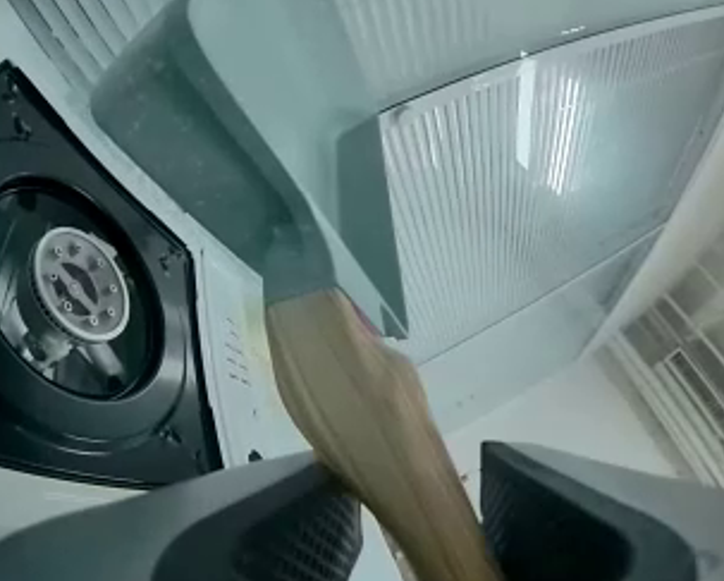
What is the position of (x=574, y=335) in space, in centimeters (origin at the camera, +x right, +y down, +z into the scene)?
(154.4, 35.6, 235.3)

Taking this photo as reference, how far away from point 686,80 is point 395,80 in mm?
934

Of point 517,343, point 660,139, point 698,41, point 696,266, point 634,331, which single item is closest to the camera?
point 698,41

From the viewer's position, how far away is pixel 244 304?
0.40 meters

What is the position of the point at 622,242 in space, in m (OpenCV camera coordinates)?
(1.184, -0.210, 1.377)

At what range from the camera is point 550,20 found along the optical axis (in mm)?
476

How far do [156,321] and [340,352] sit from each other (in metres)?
0.21

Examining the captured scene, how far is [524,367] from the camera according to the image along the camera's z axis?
2.39m

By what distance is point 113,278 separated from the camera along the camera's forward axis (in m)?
0.22

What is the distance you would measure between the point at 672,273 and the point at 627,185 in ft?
6.46

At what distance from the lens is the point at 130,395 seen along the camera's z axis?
0.642 ft

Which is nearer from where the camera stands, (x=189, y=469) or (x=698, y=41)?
(x=189, y=469)

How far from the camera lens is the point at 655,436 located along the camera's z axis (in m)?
2.63

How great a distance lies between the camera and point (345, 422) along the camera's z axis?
0.09 meters

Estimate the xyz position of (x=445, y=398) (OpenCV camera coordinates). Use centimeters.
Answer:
(49.2, 65.9, 210.8)

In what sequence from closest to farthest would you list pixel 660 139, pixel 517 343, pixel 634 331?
pixel 660 139, pixel 517 343, pixel 634 331

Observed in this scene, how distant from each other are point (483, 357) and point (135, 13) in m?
1.82

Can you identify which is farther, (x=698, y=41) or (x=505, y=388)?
(x=505, y=388)

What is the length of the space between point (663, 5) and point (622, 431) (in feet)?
11.52

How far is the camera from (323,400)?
0.10 meters

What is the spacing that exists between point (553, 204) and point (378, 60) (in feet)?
2.32

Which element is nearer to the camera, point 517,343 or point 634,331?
point 517,343

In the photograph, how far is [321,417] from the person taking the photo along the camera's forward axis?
9.5cm
